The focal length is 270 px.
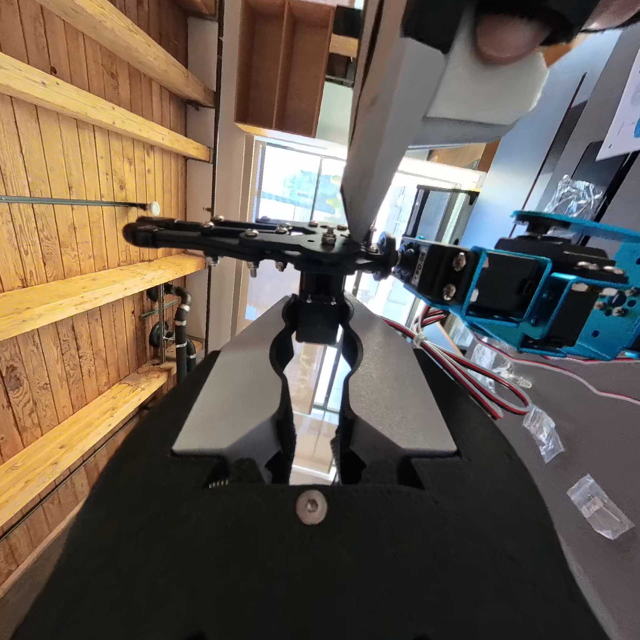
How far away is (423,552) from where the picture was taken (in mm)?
45

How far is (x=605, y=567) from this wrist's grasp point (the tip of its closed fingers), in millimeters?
463

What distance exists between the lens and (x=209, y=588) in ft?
0.135

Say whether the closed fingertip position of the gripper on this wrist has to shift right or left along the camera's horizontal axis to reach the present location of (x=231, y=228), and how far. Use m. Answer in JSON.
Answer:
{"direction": "left", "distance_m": 0.037}

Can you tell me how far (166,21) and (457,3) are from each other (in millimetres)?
3743

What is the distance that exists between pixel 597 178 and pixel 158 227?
0.636 meters

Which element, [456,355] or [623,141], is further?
[623,141]

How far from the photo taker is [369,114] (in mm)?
89

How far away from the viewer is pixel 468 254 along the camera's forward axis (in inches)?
3.76

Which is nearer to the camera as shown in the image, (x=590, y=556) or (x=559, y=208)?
(x=590, y=556)

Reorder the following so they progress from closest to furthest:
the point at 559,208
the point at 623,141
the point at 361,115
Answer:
the point at 361,115
the point at 623,141
the point at 559,208

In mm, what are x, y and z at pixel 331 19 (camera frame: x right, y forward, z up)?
(97, 2264, 2530)

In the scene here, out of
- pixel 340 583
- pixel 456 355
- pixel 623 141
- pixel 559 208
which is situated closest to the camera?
pixel 340 583

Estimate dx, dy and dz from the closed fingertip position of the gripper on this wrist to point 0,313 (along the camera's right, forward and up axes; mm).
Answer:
(-1757, 1326, 23)

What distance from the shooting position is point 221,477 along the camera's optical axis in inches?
2.50

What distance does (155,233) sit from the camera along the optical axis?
11.0 centimetres

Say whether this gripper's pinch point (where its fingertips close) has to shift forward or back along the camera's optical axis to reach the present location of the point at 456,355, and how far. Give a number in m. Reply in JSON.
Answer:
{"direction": "forward", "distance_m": 0.051}

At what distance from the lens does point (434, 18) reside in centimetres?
6.9

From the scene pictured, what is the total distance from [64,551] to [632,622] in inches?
19.70

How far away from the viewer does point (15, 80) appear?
1276 millimetres

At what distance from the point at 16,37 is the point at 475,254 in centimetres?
267.3

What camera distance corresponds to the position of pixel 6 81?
1.246 meters

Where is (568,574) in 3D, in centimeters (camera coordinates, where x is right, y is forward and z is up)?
(4.2, 4.5, -4.3)

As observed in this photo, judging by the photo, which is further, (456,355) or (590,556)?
(590,556)

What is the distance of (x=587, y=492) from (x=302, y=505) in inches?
18.98

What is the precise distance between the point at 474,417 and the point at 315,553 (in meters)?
0.051

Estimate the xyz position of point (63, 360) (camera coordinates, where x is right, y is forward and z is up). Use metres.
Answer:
(-2.066, 2.166, -0.329)
